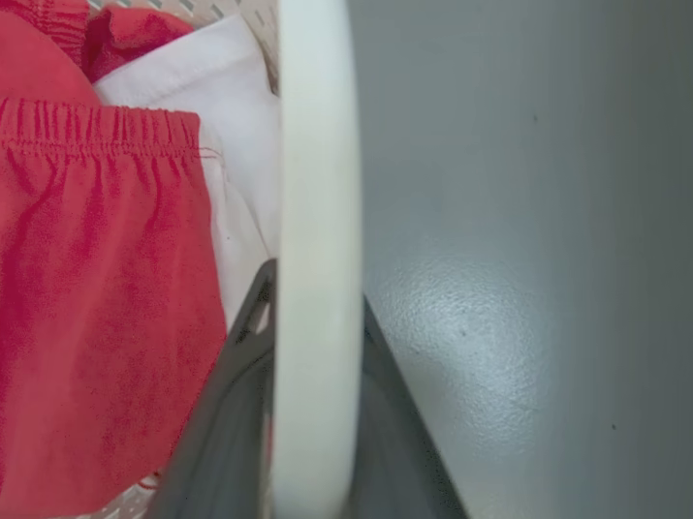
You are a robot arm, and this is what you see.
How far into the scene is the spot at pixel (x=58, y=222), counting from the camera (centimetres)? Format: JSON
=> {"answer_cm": 15.8}
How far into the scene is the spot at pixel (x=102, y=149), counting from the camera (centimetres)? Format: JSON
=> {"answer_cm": 16.0}
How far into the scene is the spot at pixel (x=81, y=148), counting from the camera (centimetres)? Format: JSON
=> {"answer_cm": 15.8}
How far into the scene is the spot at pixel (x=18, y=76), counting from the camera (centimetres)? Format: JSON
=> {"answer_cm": 15.4}
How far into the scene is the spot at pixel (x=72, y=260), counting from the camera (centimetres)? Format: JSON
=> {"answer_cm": 15.8}
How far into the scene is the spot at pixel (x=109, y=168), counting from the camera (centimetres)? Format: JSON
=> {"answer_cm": 16.0}
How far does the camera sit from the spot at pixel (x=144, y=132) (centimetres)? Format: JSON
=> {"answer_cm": 16.2}
